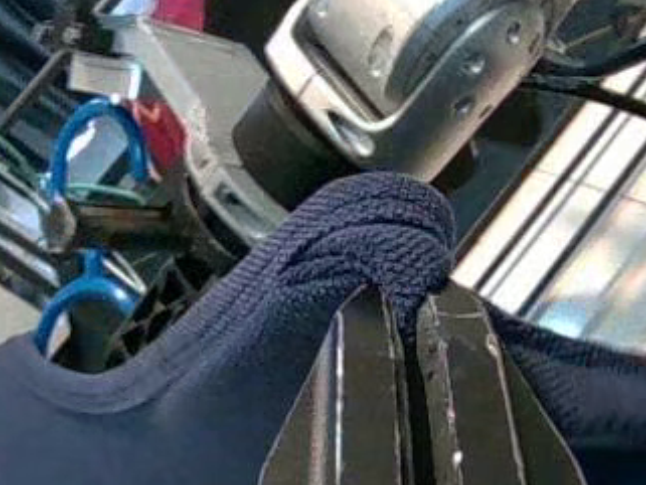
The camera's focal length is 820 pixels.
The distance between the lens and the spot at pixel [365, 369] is 3 inches.
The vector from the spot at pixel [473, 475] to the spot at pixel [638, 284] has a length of 43 inches.
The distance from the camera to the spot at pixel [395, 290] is 3 inches.
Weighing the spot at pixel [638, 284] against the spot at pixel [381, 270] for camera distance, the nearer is the spot at pixel [381, 270].
